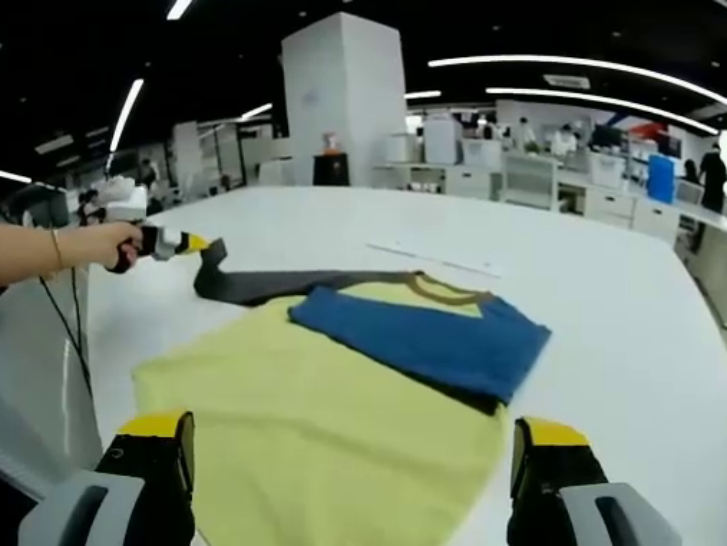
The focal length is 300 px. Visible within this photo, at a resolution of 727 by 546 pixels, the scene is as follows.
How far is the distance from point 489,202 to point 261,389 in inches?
37.97

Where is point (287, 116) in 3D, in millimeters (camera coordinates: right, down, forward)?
(-895, -1898, 3245)

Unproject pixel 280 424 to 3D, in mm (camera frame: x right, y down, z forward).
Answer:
(-71, 133, 234)

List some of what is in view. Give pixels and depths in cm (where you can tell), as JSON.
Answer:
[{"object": "shirt", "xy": [344, 397], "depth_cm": 26.3}, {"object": "table", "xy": [617, 283]}]

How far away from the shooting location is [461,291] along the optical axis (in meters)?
0.426

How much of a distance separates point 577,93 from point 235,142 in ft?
23.916

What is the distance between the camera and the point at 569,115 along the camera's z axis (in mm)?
4806

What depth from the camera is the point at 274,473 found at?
0.188 metres

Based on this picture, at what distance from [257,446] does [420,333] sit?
0.704ft

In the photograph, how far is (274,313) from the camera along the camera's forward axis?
404 mm

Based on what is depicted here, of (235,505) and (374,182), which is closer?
(235,505)

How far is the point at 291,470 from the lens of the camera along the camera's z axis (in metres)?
0.192

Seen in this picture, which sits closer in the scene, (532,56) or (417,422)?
(417,422)

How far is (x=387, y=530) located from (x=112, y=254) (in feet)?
1.402

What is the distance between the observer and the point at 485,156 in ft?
7.353

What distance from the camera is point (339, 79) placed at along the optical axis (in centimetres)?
262.5

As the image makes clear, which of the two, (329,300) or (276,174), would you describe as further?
(276,174)

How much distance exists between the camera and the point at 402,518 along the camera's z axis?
0.153 metres
